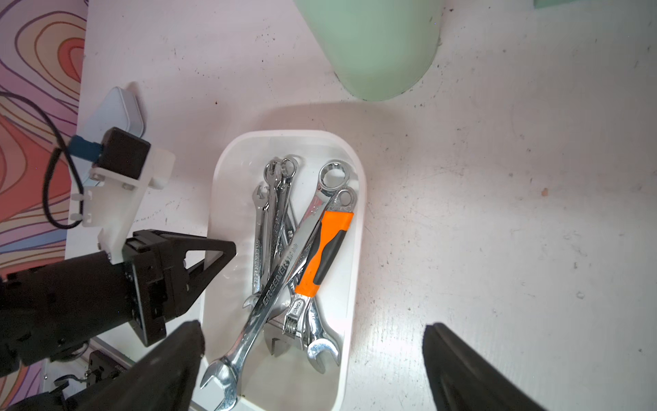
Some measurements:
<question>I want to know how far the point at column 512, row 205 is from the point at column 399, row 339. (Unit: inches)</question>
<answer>approximately 6.1 inches</answer>
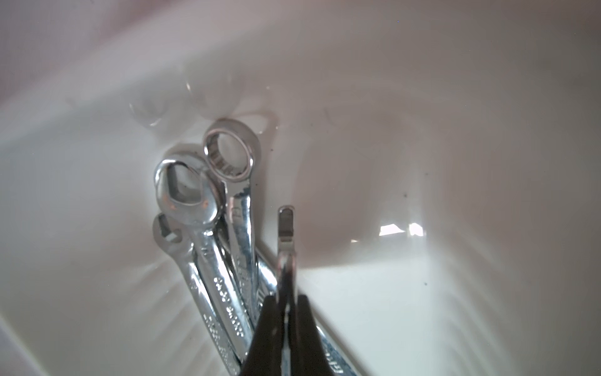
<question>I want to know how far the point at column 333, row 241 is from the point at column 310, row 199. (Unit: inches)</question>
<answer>approximately 0.9 inches</answer>
